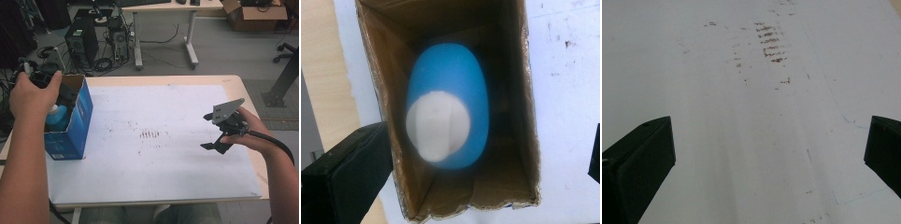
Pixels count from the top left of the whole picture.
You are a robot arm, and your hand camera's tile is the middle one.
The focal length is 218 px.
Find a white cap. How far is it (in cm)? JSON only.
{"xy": [438, 126], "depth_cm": 10.0}
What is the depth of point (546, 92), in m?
0.29
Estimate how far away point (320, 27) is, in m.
0.32
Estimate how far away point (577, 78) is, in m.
0.28
